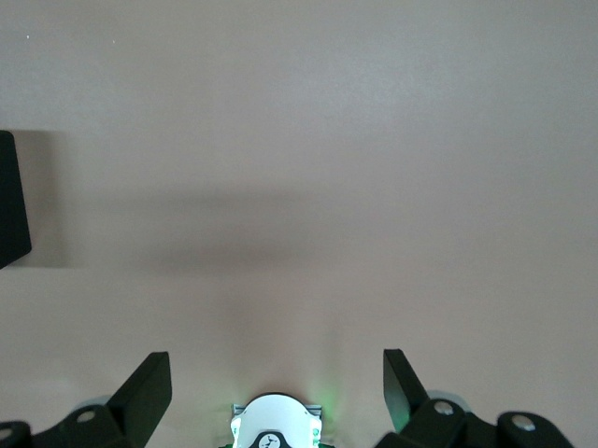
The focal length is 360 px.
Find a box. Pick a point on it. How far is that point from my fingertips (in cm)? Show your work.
Where the fingertips would meet: at (277, 356), depth ≈ 16.4 cm
Box: at (11, 201), depth ≈ 61.0 cm
Ahead = object depth - fingertip depth = 61.0 - 16.4 = 44.6 cm
Right of the fingertips ≈ -48.3 cm
Down from the fingertips ≈ -10.1 cm
Total distance = √(ahead² + right² + down²) = √(44.6² + (-48.3)² + (-10.1)²) = 66.5 cm
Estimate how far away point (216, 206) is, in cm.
63.8
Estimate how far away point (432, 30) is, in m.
0.556
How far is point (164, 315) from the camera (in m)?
0.695
